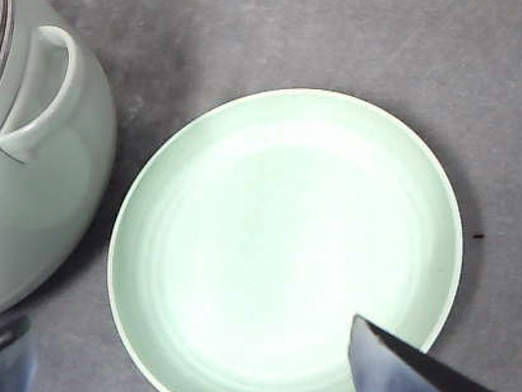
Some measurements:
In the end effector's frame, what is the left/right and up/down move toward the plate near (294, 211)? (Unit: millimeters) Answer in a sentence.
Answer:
The in-plane displacement from the gripper axis to the plate near (294, 211) amounts to 62 millimeters right and 48 millimeters down.
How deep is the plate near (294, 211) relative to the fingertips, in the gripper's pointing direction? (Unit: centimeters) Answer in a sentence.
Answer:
The forward offset of the plate near (294, 211) from the gripper's fingertips along the approach axis is 20.9 centimeters.
